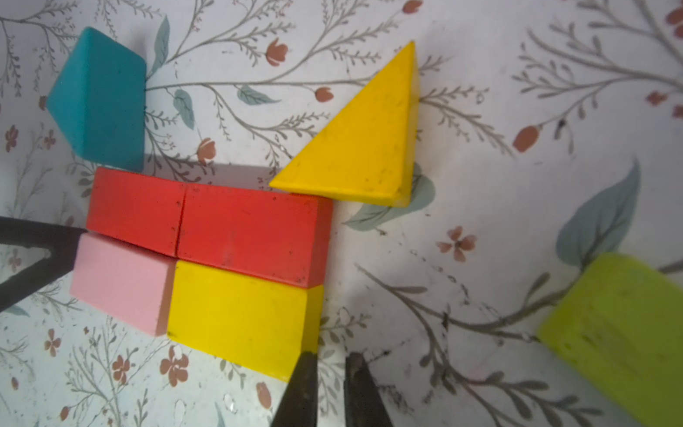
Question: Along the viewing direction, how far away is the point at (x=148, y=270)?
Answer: 12.0 centimetres

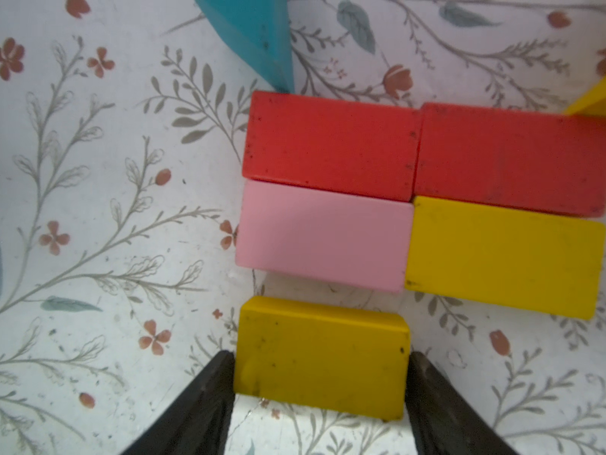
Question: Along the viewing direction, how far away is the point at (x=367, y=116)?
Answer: 8.6 centimetres

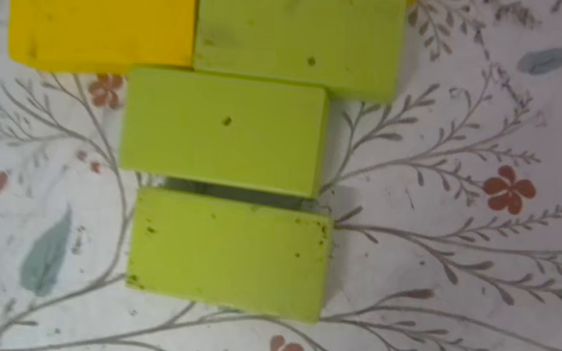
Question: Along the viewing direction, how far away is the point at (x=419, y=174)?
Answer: 12.9 centimetres

